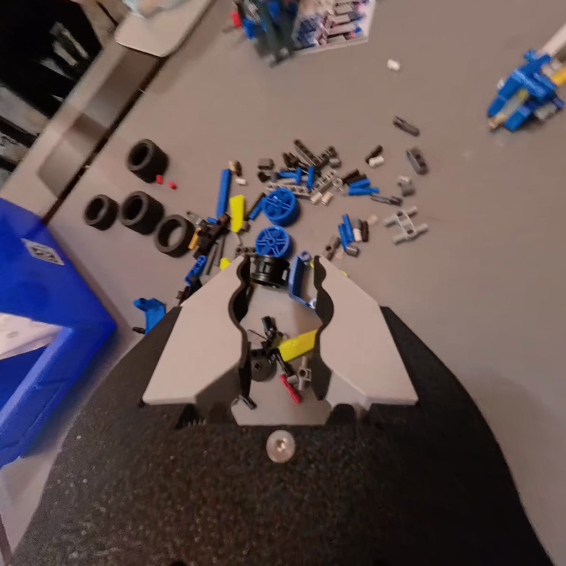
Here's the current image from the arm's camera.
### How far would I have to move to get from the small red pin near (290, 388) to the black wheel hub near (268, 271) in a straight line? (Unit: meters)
0.090 m

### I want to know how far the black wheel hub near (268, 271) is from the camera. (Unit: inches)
7.1 in

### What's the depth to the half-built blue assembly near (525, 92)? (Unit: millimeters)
154 mm

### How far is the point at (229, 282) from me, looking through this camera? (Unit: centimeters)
10.8 cm

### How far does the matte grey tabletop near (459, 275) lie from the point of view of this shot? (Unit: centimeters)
16.4 cm

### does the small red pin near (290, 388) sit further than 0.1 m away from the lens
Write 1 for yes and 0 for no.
1

